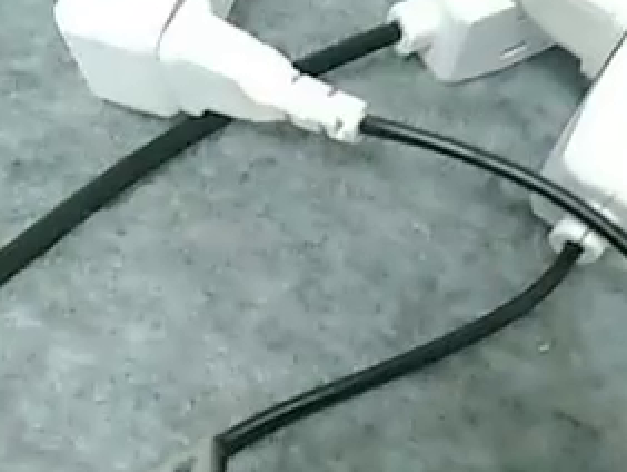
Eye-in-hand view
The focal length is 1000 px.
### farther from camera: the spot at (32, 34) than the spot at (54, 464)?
Yes

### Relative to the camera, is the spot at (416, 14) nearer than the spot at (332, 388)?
No

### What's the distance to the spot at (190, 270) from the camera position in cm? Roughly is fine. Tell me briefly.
That's 19 cm.

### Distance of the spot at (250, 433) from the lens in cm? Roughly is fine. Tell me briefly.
Roughly 17 cm.

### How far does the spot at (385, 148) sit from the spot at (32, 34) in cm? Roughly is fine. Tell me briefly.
About 8 cm apart.

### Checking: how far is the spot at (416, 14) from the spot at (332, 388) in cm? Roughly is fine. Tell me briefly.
I get 9 cm.

